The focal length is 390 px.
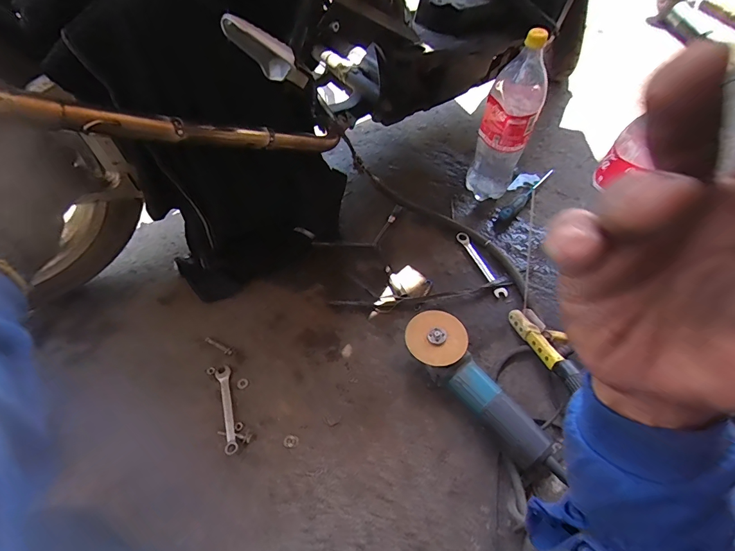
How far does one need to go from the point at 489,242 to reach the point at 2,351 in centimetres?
75.2

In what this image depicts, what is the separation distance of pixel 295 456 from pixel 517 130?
2.198ft

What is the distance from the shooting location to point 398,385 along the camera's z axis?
652mm

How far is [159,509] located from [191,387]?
0.17 m

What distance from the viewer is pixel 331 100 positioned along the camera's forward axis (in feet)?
3.54

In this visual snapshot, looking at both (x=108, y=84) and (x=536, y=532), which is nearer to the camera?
(x=536, y=532)

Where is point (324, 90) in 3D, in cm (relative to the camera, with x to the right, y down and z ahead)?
(-11.8, -50.3, 107.2)

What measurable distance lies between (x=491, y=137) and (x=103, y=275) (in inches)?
30.68

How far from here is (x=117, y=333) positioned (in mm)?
701

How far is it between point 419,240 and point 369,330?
0.23 metres

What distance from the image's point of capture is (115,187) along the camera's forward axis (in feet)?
1.80

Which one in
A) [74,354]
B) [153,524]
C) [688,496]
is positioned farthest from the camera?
[74,354]

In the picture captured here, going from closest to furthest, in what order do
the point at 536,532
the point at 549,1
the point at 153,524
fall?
the point at 536,532 < the point at 153,524 < the point at 549,1

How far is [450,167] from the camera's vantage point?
94.1 cm

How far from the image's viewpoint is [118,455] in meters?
0.58

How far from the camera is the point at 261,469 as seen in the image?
58.4 centimetres

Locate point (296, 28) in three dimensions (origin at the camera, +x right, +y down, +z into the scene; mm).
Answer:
(-82, -285, 454)

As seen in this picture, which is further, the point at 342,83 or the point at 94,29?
the point at 342,83

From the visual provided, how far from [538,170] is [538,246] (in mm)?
266

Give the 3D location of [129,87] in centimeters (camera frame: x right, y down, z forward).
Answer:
(-25.8, -20.4, 42.8)

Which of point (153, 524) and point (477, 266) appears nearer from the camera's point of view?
point (153, 524)

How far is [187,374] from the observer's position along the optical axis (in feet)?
2.15

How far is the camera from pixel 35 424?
23.9 centimetres
